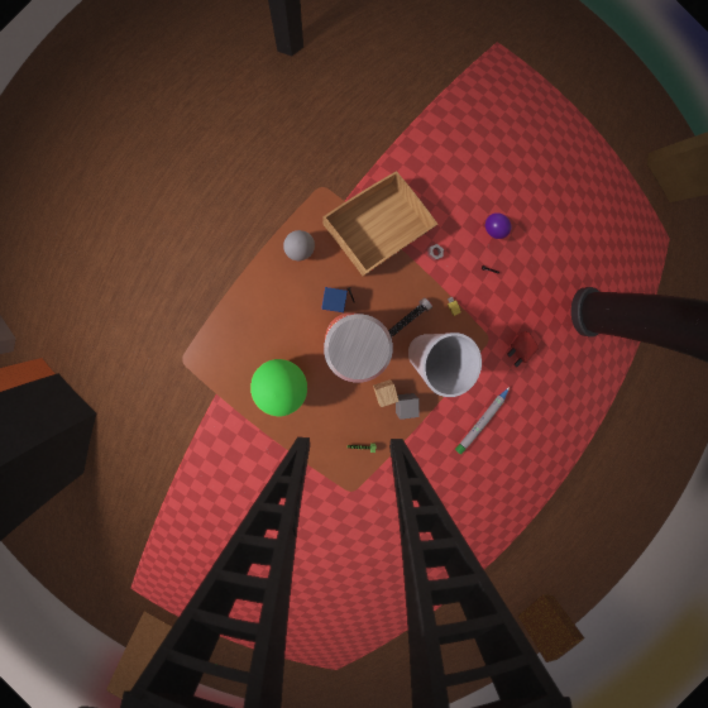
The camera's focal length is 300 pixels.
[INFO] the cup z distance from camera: 38.6 cm
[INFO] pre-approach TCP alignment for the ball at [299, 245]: Left: 6.5 cm, then up: 3.9 cm
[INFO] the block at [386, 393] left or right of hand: Right
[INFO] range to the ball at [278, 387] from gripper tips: 24.0 cm
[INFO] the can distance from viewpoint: 27.9 cm
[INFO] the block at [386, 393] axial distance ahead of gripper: 24.3 cm
